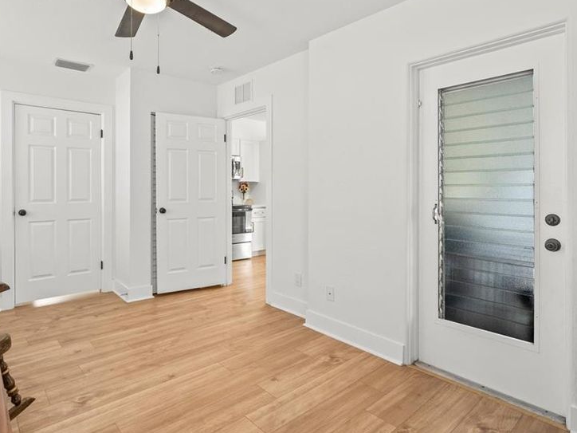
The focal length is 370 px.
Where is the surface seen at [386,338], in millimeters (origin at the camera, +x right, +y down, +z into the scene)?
(705, 874, 2761)

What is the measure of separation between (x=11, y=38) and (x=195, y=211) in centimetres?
241

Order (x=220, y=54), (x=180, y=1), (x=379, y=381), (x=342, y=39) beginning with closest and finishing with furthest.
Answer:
(x=180, y=1)
(x=379, y=381)
(x=342, y=39)
(x=220, y=54)

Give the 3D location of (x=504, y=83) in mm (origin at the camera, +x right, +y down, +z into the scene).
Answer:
(1291, -805, 2219)

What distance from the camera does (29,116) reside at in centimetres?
364

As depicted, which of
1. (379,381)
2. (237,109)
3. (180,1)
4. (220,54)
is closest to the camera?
(180,1)

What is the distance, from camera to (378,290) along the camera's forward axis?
2799mm

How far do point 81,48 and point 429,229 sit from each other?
339cm

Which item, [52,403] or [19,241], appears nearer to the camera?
[52,403]

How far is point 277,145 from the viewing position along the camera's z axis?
12.2ft

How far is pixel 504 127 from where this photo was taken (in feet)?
7.35

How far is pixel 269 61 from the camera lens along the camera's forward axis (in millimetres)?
3682

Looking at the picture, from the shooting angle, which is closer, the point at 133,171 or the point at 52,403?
the point at 52,403

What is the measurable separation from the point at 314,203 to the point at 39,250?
118 inches

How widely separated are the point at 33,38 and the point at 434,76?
10.9ft

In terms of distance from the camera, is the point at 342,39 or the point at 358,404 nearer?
the point at 358,404

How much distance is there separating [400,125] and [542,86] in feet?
2.67

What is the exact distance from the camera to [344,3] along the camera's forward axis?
2530 millimetres

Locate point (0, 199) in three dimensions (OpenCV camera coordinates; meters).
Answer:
(-2.90, -0.17, 3.51)

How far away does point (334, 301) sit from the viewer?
10.2 ft

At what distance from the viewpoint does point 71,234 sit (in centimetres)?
401

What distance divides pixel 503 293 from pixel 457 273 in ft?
0.91

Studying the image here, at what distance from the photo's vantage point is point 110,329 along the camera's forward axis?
3.19 m
